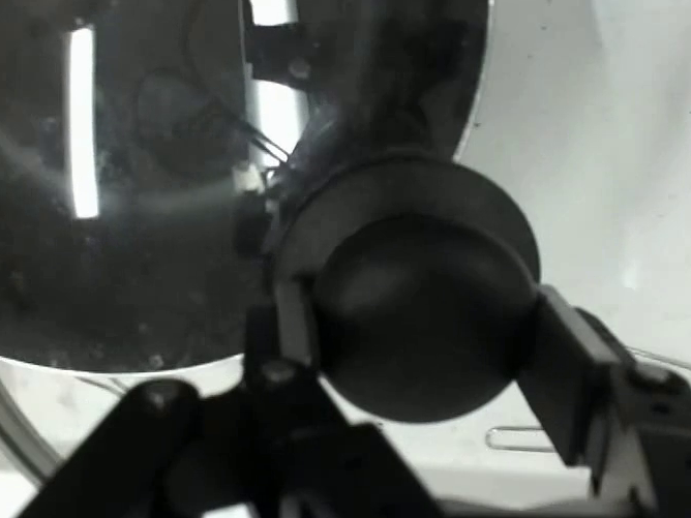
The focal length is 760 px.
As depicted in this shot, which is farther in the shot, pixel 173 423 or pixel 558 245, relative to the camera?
pixel 558 245

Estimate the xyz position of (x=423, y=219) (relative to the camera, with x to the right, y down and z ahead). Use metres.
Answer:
(0.015, -0.008, 0.151)

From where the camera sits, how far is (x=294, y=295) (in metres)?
0.157

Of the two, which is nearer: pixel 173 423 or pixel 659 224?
pixel 173 423

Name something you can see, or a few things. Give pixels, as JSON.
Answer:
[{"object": "glass lid", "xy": [395, 101]}]

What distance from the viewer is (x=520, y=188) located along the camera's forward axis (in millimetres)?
380

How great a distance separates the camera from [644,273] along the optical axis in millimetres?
406

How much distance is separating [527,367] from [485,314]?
0.021m

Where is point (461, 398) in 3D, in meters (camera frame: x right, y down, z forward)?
(0.023, 0.028, 0.156)

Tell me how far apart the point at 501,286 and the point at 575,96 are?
23.8cm

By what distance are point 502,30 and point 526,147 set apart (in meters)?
0.057

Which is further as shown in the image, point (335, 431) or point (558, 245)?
point (558, 245)

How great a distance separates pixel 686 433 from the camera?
0.109m

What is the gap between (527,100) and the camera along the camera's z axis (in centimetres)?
36.1

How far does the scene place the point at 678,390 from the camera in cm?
12.9

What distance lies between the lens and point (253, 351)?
141 millimetres

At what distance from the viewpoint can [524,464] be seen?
45.6 centimetres

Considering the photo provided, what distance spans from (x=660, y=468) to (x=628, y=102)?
29.7 cm
